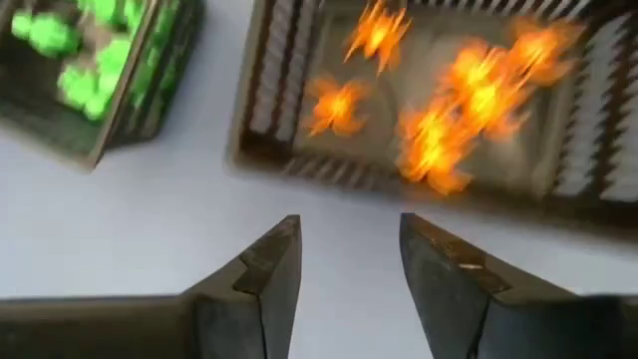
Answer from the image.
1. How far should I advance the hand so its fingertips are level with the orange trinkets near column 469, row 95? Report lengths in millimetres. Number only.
66
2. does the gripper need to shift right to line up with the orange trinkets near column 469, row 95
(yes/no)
yes
